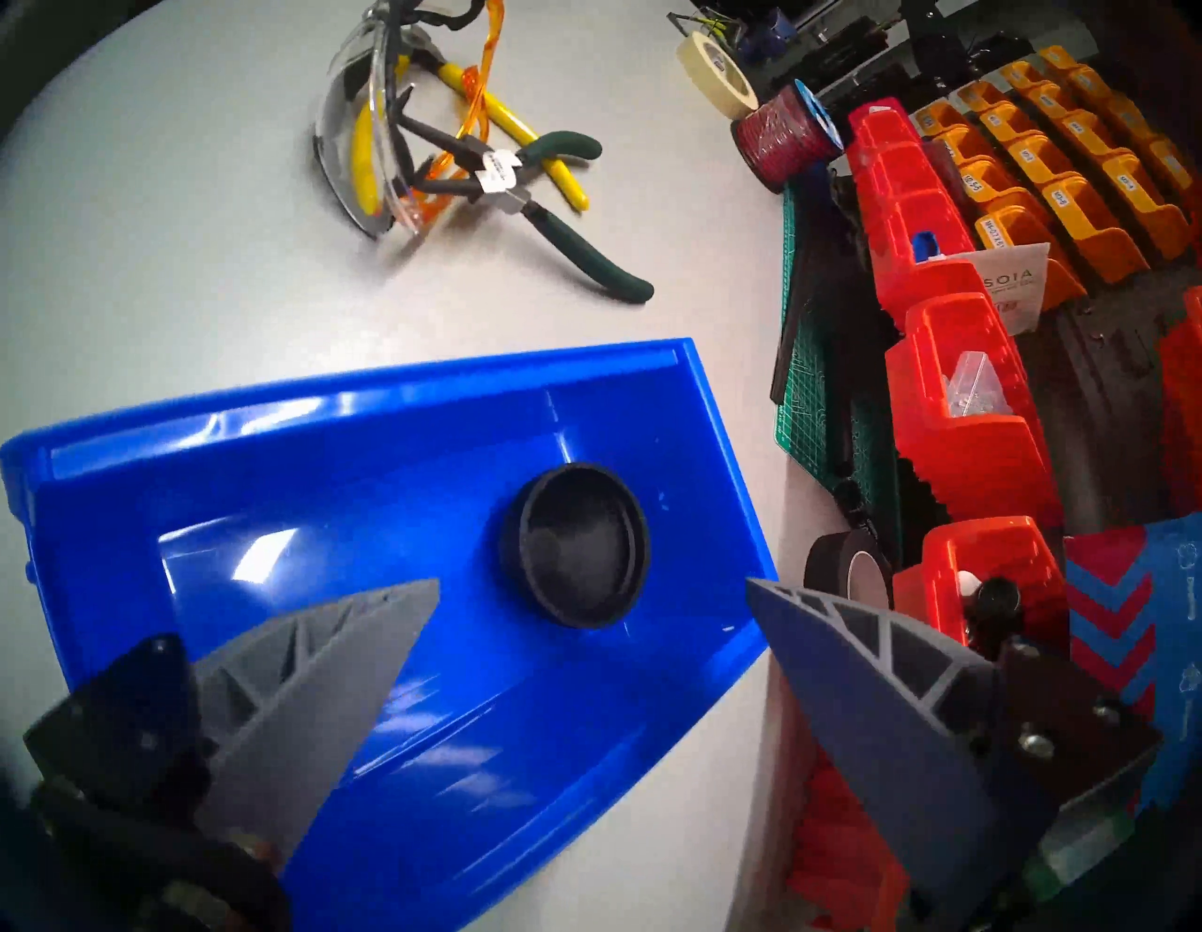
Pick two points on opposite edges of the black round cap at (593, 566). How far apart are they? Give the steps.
Actual size: about 5.7 cm
Opposite edges: (531, 480), (628, 613)
Size in the image = sqrt((628 - 531)^2 + (613 - 480)^2) = 165 px
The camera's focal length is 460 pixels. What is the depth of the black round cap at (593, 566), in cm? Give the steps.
Distance = focal length * actual size / size in the image = 460 * 5.7 / 165 = 15.9 cm
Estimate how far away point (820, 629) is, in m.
0.080
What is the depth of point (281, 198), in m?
0.151
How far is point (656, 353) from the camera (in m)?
0.148
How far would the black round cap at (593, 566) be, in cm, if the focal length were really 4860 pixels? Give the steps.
Distance = focal length * actual size / size in the image = 4860 * 5.7 / 165 = 167.9 cm
